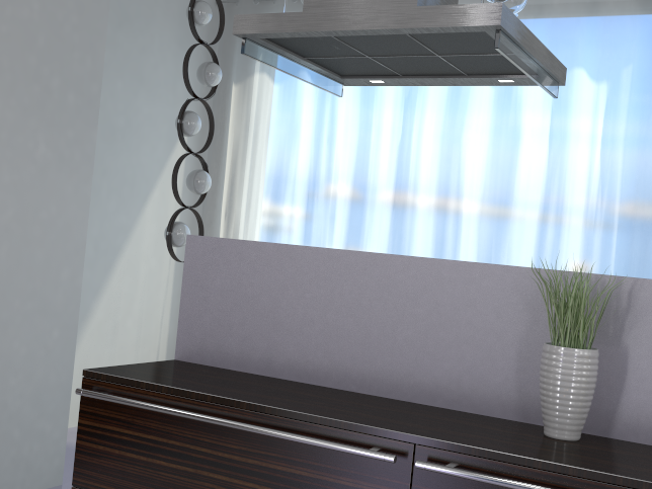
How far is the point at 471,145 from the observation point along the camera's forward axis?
581cm

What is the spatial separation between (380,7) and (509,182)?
2937 millimetres

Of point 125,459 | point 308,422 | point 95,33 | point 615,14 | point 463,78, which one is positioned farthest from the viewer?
point 615,14

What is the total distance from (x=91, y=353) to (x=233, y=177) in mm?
1657

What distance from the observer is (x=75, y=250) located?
439 cm

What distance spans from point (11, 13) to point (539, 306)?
2665 millimetres

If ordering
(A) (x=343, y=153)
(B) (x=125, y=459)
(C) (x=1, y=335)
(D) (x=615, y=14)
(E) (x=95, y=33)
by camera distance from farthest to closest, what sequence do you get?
(A) (x=343, y=153) > (D) (x=615, y=14) > (E) (x=95, y=33) > (C) (x=1, y=335) > (B) (x=125, y=459)

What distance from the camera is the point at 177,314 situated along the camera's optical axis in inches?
261

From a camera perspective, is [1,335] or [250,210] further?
[250,210]

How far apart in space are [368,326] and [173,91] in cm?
397

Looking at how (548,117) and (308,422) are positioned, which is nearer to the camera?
(308,422)

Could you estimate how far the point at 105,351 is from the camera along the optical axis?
19.5 ft

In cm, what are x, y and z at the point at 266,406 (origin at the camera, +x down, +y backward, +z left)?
(44, -245, 16)

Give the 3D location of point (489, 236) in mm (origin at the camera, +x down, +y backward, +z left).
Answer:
(-51, -5689, -1029)

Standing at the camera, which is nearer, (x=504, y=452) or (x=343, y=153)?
(x=504, y=452)

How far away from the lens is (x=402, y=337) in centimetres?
279

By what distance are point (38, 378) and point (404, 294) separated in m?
2.22

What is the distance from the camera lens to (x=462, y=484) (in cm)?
219

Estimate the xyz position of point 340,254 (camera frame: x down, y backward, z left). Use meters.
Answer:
(0.03, -2.90, -0.05)

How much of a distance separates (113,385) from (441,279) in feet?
3.42

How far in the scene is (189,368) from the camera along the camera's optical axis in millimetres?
3005

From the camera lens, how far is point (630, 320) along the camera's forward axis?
2489mm

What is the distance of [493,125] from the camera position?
569 cm
